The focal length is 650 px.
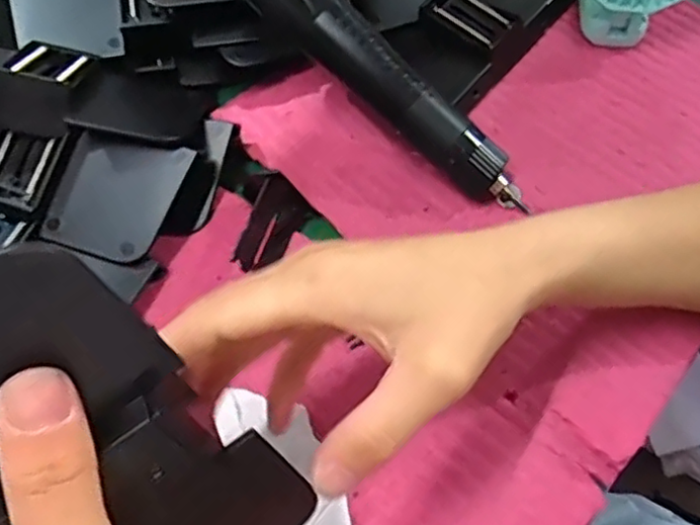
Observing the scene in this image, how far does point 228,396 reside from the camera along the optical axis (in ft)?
1.148

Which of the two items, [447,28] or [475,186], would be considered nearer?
[475,186]

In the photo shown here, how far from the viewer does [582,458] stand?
1.011 ft

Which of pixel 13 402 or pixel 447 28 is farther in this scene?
pixel 447 28

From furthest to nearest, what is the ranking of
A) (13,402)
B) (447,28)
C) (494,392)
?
(447,28) → (494,392) → (13,402)

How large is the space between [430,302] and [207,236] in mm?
212

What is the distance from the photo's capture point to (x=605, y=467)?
0.991 ft

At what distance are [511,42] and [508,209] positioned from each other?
0.126 metres

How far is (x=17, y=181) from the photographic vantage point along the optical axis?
1.232ft

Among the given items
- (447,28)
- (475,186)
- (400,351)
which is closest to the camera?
(400,351)

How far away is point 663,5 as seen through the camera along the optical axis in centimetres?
38.0

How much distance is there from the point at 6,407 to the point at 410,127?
0.842 feet

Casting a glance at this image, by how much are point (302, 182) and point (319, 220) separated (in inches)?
1.14

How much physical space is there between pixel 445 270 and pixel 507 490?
0.139 metres

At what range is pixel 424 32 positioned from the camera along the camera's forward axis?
426 mm

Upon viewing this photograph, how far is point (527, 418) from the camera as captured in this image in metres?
0.322

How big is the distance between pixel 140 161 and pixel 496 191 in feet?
0.659

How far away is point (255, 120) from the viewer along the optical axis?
1.426 feet

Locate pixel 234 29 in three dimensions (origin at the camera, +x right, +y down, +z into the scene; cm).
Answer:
(-7.3, -14.9, 42.0)

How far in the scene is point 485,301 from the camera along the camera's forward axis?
0.228 metres

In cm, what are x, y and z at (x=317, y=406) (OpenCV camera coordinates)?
(-1.5, 7.1, 34.0)

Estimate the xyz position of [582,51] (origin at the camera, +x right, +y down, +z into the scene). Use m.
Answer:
(0.160, -0.146, 0.427)

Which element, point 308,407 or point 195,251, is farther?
point 195,251
